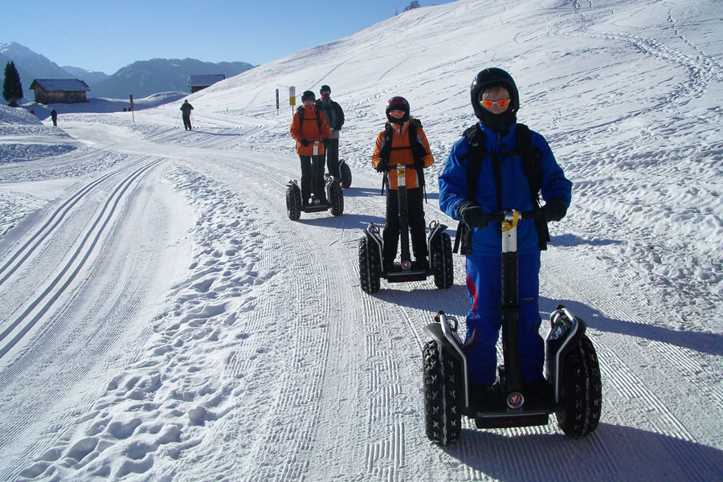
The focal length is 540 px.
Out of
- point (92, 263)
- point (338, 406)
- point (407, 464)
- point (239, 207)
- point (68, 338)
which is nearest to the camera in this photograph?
point (407, 464)

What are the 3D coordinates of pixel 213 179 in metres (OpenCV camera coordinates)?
(-3.94, -1.63, 14.45)

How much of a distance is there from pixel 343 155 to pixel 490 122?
47.6 feet

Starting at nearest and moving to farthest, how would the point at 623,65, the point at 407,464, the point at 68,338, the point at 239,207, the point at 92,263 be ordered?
the point at 407,464, the point at 68,338, the point at 92,263, the point at 239,207, the point at 623,65

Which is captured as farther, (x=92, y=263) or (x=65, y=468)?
(x=92, y=263)

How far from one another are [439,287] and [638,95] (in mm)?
13747

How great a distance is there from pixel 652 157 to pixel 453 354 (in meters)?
8.74

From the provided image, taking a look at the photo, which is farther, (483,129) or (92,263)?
(92,263)

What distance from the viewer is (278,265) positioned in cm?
707

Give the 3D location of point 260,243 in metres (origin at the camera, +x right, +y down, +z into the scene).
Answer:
(-1.51, 0.03, 8.14)

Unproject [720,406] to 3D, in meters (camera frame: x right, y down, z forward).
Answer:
(2.38, 1.09, 3.60)

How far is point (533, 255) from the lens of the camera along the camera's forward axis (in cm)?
328

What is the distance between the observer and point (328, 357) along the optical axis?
15.1 ft

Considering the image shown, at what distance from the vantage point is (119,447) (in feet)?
11.3

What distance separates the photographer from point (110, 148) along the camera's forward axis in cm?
2552

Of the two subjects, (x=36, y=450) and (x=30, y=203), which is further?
(x=30, y=203)

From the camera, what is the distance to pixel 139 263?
7785mm

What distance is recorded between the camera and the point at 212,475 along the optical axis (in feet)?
10.4

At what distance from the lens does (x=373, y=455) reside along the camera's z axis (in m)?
3.30

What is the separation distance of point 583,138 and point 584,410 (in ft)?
38.2

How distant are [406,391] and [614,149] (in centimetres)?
964

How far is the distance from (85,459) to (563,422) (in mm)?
2938

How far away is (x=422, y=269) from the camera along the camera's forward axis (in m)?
6.10
